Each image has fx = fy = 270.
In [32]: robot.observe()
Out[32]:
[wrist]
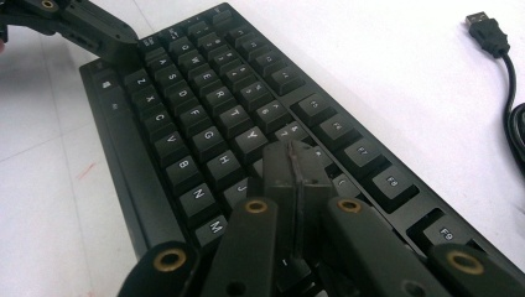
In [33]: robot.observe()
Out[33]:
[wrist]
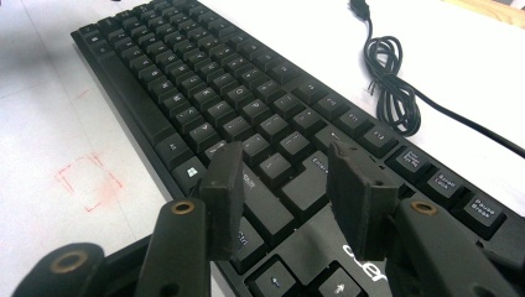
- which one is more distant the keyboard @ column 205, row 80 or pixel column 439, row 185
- the keyboard @ column 205, row 80
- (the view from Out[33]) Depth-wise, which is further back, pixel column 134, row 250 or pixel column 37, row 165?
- pixel column 37, row 165
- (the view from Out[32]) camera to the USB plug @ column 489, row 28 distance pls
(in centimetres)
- about 19.5cm
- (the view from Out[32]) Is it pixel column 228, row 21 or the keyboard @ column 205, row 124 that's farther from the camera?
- pixel column 228, row 21
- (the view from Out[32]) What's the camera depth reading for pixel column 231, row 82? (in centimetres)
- about 16.7cm
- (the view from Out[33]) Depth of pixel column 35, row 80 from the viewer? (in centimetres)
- about 24.0cm
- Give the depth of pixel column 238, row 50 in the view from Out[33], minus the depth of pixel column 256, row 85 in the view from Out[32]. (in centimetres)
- 6.4cm
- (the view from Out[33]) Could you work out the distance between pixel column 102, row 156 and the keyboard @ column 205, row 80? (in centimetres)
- about 9.0cm
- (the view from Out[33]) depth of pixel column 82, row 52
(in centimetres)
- about 24.4cm
